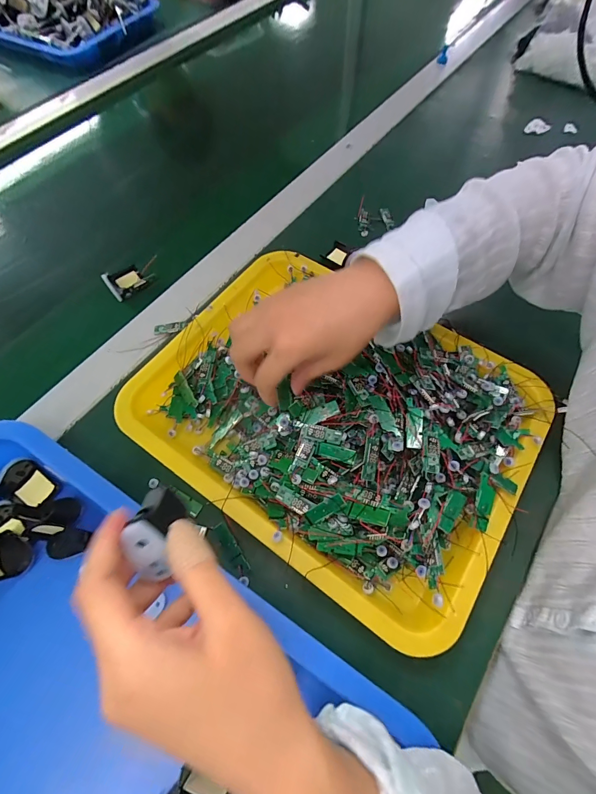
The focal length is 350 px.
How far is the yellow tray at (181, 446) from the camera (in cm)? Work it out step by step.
Endpoints: (136, 371), (463, 631)
Real span ≈ 37.6 cm
Apparent span = √((463 - 136)² + (631 - 371)²) = 418 px
Depth = focal length × real span / apparent span = 350 × 37.6 / 418 = 31.5 cm
